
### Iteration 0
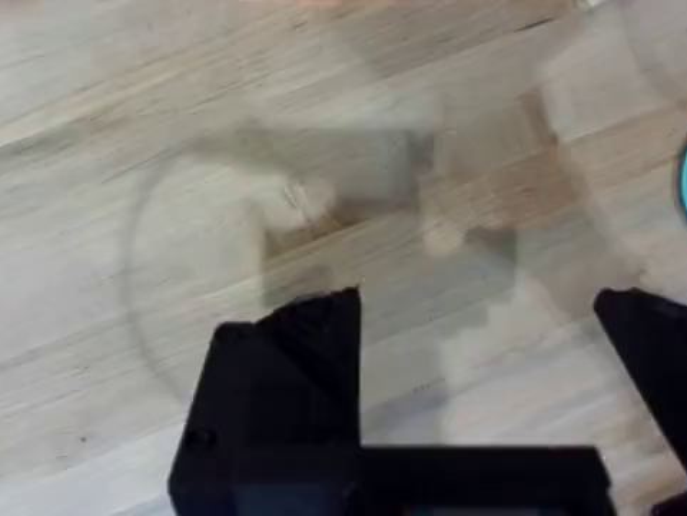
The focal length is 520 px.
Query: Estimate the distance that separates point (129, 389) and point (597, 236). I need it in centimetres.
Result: 37.5 cm
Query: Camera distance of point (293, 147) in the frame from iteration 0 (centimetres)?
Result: 38.0 cm

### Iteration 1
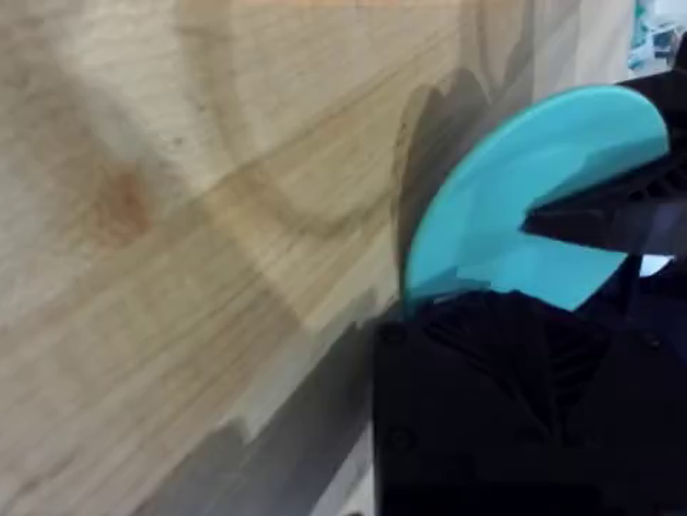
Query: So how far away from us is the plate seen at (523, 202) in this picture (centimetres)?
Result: 18.1 cm
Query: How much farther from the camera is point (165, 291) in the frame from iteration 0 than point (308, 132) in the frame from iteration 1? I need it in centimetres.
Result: 26.4 cm
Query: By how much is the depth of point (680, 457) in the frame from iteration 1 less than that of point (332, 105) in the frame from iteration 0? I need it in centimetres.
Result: 27.4 cm
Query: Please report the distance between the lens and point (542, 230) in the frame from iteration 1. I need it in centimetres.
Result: 18.7 cm
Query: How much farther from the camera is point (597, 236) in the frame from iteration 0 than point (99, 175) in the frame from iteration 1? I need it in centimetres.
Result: 32.7 cm
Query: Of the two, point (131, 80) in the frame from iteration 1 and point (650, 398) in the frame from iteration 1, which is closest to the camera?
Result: point (131, 80) in the frame from iteration 1
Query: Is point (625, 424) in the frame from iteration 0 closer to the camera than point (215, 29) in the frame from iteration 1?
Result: no
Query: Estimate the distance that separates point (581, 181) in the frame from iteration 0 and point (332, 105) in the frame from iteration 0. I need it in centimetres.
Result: 20.0 cm
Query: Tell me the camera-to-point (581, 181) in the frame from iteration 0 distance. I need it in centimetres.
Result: 39.9 cm
